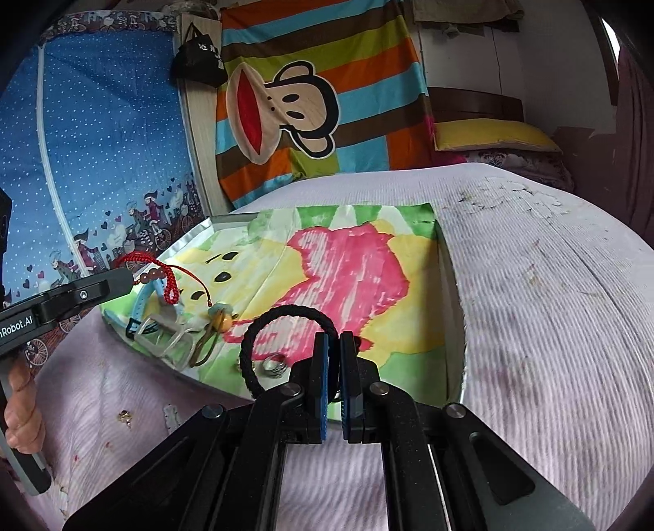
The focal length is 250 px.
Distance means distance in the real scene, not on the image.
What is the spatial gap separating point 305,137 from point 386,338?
133.8cm

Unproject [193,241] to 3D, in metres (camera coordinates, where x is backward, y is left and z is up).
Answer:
(-0.347, 0.209, 0.053)

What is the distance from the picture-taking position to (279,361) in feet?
0.60

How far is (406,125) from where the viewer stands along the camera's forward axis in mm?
1121

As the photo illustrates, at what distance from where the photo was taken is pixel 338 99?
120.9 centimetres

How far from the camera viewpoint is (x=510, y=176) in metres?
0.36

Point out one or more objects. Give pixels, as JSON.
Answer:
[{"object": "black braided bracelet", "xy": [269, 326]}]

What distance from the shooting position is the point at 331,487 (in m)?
0.11

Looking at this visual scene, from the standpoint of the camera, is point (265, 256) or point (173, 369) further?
point (265, 256)

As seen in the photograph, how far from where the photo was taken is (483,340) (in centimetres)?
15.8

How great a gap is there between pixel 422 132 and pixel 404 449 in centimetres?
134.9

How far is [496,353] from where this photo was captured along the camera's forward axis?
14.4 cm

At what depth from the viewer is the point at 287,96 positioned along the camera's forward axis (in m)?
1.19

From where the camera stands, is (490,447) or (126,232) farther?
(126,232)

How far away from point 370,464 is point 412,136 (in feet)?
4.48

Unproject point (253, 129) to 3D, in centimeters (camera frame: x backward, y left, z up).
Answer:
(-118.0, 41.7, 81.3)

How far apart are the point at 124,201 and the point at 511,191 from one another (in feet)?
3.75

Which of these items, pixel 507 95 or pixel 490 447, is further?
pixel 507 95
